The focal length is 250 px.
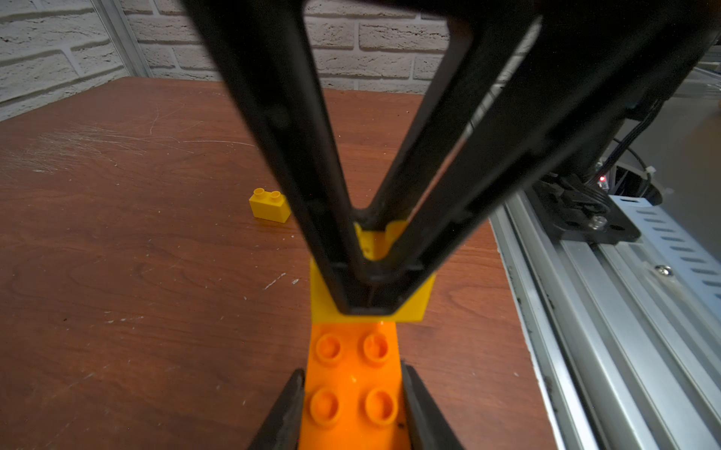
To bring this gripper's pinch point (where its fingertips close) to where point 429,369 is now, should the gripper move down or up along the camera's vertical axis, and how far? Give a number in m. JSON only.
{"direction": "down", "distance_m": 0.024}

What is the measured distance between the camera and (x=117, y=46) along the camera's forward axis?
0.538 m

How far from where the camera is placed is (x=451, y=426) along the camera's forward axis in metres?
0.127

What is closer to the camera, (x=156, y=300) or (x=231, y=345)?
(x=231, y=345)

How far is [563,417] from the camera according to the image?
13.8cm

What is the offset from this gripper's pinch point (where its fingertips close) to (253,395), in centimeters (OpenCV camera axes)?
(-5.5, 3.2, 4.0)

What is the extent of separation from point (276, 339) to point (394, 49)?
53.7 centimetres

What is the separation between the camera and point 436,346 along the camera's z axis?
15.4cm

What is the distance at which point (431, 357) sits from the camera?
15.0 cm

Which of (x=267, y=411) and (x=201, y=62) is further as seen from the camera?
(x=201, y=62)

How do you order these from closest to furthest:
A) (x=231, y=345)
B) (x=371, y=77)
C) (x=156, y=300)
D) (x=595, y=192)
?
(x=231, y=345), (x=156, y=300), (x=595, y=192), (x=371, y=77)

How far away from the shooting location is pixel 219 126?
369 millimetres

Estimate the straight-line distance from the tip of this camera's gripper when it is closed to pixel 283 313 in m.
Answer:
0.087

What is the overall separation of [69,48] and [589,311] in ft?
2.734

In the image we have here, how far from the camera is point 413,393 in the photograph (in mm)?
76

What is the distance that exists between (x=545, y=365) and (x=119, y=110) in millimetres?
633

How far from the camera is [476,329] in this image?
0.163 meters

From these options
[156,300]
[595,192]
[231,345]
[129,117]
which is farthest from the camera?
[129,117]

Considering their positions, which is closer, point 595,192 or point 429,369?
point 429,369

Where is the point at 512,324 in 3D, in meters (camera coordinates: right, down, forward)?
(0.103, 0.057, 0.165)

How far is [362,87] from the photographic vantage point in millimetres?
544

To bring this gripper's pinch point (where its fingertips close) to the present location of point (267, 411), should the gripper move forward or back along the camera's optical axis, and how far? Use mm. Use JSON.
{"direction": "forward", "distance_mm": 35}

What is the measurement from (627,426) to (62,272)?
14.71 inches

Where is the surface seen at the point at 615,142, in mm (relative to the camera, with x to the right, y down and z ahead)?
(271, -88, 262)

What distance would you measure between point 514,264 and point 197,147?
1.247 feet

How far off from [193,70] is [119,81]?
145 millimetres

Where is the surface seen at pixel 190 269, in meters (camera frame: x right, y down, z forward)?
(-0.126, 0.027, 0.194)
